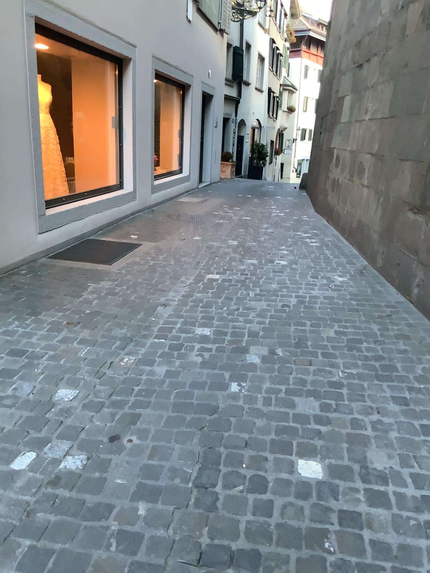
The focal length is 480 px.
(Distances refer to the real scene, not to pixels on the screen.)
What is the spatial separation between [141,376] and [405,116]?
3188mm

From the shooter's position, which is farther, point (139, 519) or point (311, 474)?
point (311, 474)

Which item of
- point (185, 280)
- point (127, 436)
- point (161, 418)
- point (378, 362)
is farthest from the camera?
point (185, 280)

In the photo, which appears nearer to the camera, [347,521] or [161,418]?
[347,521]

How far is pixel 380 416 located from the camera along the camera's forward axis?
2.13m

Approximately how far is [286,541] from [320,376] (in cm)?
109

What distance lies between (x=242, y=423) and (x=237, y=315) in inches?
49.8

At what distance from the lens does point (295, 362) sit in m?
2.63

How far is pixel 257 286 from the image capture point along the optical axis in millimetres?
3900

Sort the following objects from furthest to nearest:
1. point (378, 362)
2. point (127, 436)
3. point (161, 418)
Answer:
point (378, 362)
point (161, 418)
point (127, 436)

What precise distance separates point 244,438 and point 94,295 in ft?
6.47

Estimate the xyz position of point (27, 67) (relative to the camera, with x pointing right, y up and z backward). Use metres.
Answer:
(-1.50, 1.71, -3.83)

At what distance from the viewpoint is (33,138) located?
3.99 m

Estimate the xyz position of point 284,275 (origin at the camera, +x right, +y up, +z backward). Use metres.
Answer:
(0.62, 0.04, -4.21)

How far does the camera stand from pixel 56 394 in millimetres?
2277

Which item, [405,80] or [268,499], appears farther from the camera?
[405,80]

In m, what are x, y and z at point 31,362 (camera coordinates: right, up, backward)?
(-0.98, -0.44, -2.54)

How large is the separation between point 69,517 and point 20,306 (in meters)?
1.98

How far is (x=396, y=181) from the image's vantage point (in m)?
4.16

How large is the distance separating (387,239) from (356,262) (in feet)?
1.92

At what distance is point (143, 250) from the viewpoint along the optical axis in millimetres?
4945

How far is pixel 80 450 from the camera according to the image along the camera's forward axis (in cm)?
190

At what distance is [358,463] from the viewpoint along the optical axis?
183 cm
